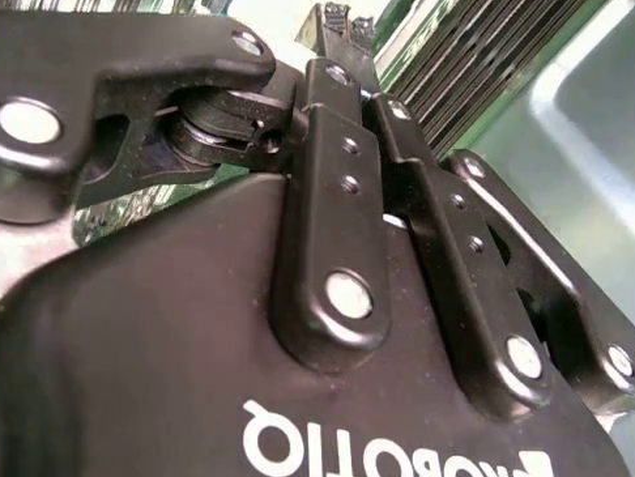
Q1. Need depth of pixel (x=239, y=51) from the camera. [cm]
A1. 11.4 centimetres

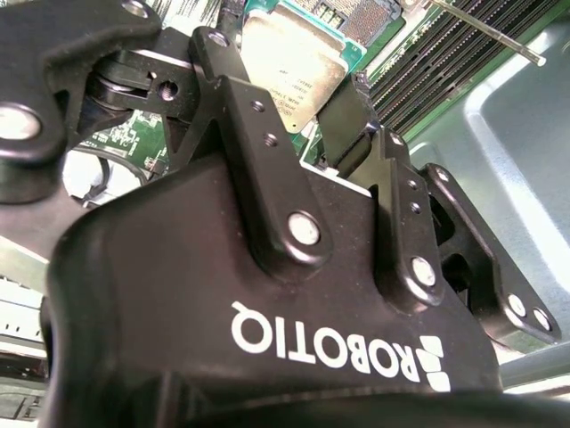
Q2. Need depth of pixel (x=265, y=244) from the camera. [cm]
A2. 6.9 centimetres

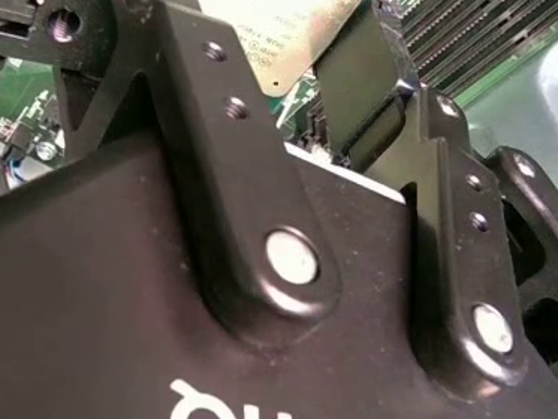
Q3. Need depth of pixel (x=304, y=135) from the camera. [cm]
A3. 22.1 centimetres

